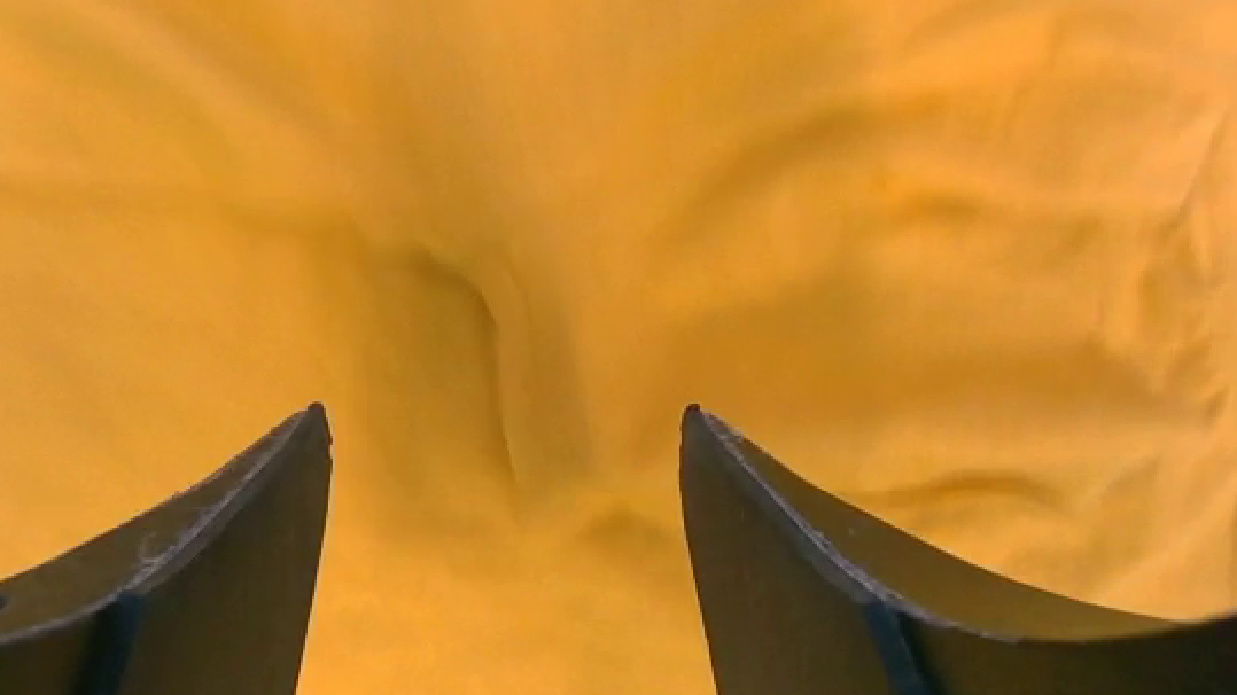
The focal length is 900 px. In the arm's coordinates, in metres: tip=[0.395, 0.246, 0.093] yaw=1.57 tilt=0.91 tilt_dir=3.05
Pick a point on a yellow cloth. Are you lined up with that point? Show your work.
Yellow cloth: at (230, 90)
Spot straight below the gripper: (471, 404)
Gap right in the picture ~ -0.058 m
Gap up in the picture ~ 0.076 m
Picture right, in the arm's axes = (cos(yaw), sin(yaw)) = (cos(1.57), sin(1.57)) = (0.001, 1.000)
Picture up, in the arm's axes = (-sin(yaw), cos(yaw)) = (-1.000, 0.001)
Move = gap right * picture right + gap up * picture up = -0.058 * (0.001, 1.000) + 0.076 * (-1.000, 0.001) = (-0.076, -0.058) m
New position = tip + move = (0.395, 0.246) + (-0.076, -0.058) = (0.319, 0.188) m
Length of the move = sqrt((-0.076)**2 + (-0.058)**2) = 0.096 m
Lined up (within 0.02 m)? 0.096 >= 0.02, so no
